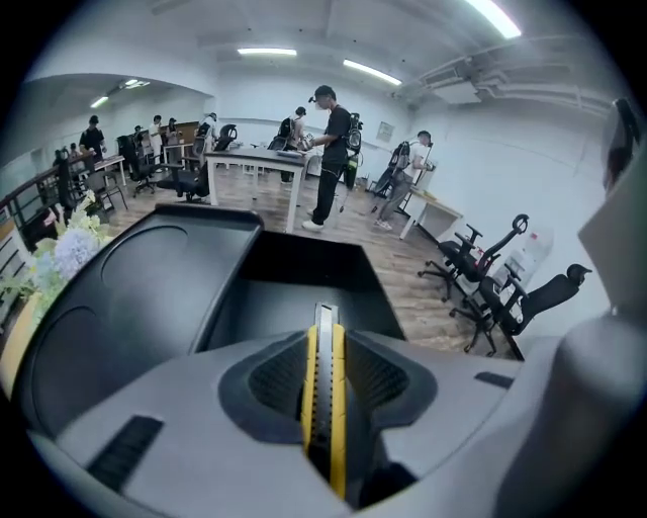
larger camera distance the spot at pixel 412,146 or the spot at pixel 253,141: The spot at pixel 253,141.
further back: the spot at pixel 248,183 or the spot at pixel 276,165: The spot at pixel 248,183.
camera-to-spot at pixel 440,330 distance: 1.00 m.
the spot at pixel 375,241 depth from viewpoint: 1.92 m.
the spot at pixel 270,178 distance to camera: 3.15 m.
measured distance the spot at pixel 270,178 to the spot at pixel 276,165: 2.62 m.
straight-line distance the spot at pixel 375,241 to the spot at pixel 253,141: 4.15 m.
